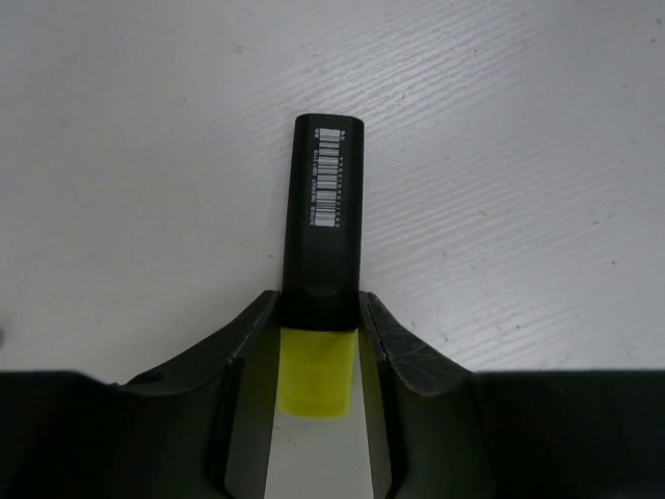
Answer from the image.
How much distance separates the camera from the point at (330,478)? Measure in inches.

6.3 inches

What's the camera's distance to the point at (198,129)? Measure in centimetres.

14.5 centimetres

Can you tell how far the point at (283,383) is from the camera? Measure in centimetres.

14.8 centimetres

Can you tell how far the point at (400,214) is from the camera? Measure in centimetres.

15.1 centimetres

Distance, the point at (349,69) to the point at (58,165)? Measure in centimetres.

10.9 centimetres

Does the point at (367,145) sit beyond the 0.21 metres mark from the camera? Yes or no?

no

